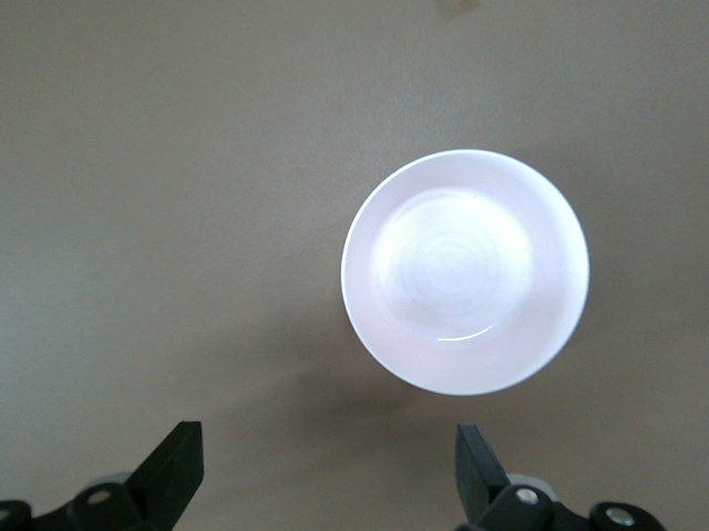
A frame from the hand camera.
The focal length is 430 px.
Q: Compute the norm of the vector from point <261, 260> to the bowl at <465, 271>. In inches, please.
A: 4.7 in.
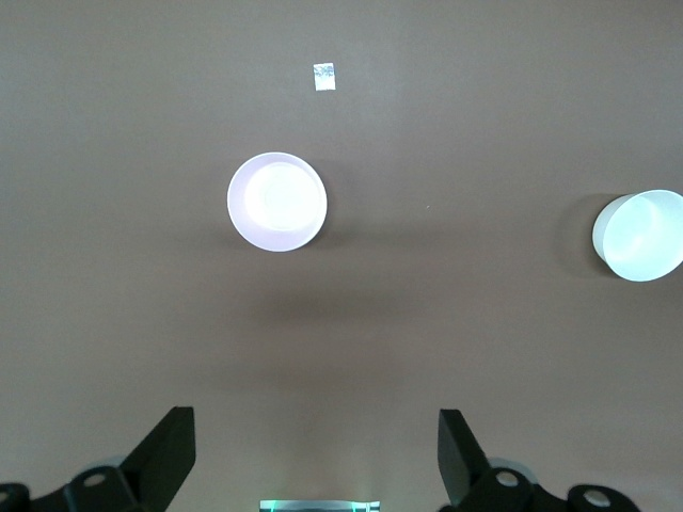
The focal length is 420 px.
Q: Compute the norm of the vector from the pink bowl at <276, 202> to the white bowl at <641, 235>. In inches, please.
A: 19.2 in.
